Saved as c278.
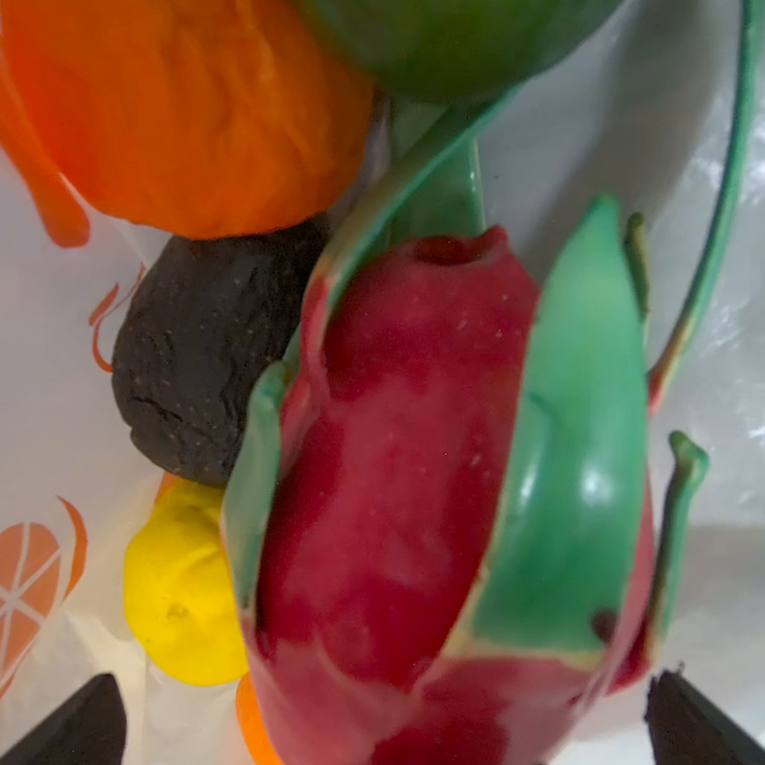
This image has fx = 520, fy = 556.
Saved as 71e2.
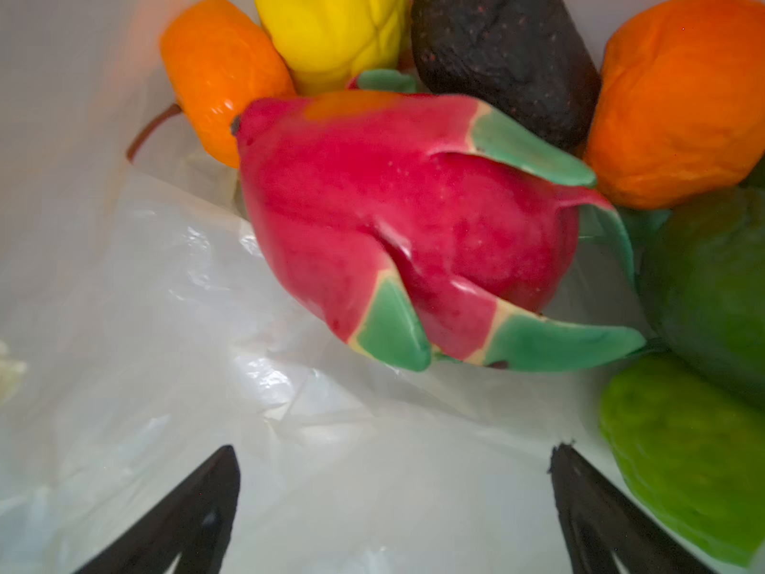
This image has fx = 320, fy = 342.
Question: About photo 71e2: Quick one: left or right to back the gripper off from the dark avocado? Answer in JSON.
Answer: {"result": "left"}

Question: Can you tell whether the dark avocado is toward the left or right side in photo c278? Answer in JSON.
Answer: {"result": "left"}

